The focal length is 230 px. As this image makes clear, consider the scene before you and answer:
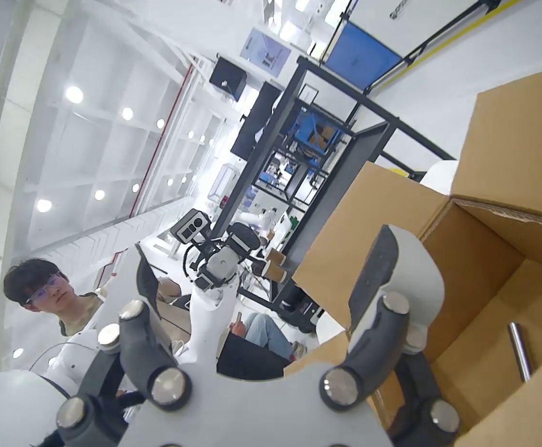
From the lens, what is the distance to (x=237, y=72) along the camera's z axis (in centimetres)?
358.9

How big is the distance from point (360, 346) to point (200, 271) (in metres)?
0.358

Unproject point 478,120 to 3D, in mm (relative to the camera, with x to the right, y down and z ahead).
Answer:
(228, -111, 242)

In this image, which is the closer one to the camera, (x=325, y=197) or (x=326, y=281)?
(x=326, y=281)

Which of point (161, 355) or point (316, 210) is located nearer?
point (161, 355)

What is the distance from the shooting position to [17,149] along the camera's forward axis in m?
2.682

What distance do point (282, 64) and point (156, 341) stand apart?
408.9cm

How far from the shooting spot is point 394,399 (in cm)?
25.2

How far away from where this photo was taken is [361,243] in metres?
0.332

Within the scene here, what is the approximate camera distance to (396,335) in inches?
2.50

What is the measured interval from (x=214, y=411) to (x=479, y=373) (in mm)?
397

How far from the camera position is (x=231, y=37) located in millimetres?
3322

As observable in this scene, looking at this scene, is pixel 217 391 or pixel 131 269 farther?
pixel 131 269

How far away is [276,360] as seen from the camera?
110.2cm

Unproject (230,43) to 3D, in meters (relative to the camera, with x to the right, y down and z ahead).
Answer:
(-0.623, -2.682, 3.354)

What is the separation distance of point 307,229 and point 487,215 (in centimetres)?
75.5

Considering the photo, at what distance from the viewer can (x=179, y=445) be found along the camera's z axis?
0.168 ft

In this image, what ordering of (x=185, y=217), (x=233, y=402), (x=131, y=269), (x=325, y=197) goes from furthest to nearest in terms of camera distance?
1. (x=325, y=197)
2. (x=185, y=217)
3. (x=131, y=269)
4. (x=233, y=402)

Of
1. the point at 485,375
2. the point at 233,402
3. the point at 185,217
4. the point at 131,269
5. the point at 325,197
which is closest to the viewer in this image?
the point at 233,402

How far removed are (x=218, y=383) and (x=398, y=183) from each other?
1.072 ft

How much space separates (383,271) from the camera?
0.079 meters

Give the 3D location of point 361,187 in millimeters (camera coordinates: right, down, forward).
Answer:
(128, -46, 332)

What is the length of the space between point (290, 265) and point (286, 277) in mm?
55
